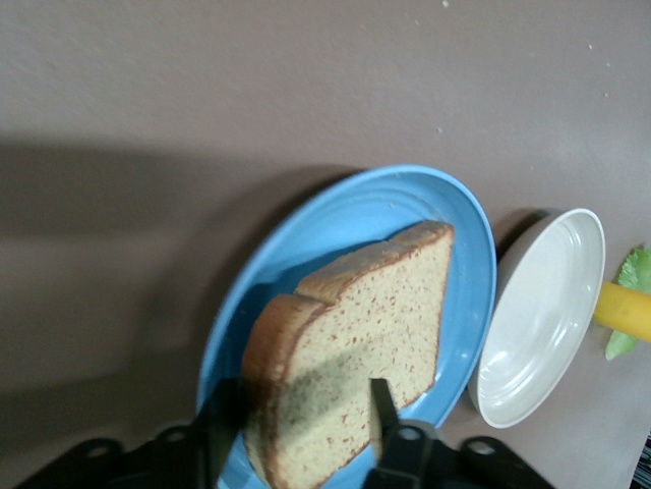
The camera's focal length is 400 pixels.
Starting at the gripper's fingertips, how far do you go along each camera axis (x right, y down, z forward) to get to the slice? Answer in millimeters as x, y, z. Answer: (24, -32, 4)
